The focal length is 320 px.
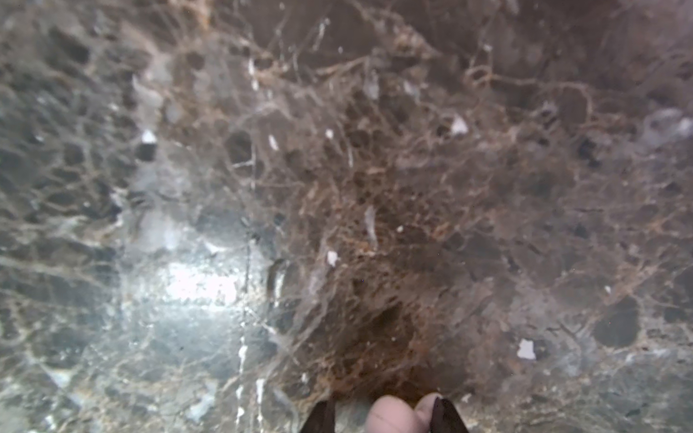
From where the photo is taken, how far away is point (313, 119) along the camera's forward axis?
7.8 cm

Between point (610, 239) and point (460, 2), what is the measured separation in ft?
0.24

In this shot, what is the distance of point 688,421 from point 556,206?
3.93 inches

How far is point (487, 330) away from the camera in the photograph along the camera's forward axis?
9.1cm

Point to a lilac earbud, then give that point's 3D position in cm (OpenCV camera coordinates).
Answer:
(393,430), at (1.3, 5.6, 8.5)

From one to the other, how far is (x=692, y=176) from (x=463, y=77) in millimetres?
70

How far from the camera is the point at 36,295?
9.1 cm

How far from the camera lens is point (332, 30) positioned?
0.07 m

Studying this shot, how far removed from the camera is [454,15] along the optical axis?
0.07 meters

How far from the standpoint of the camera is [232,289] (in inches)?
3.52

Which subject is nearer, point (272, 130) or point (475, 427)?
point (272, 130)

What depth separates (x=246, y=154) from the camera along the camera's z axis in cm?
8.1

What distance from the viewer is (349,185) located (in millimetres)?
82

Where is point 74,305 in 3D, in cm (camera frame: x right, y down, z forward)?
(-7.1, 2.2, 9.1)

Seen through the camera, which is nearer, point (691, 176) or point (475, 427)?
point (691, 176)

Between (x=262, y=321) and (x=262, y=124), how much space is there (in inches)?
1.96

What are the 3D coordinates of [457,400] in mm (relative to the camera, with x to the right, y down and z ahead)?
(36, 56, 98)
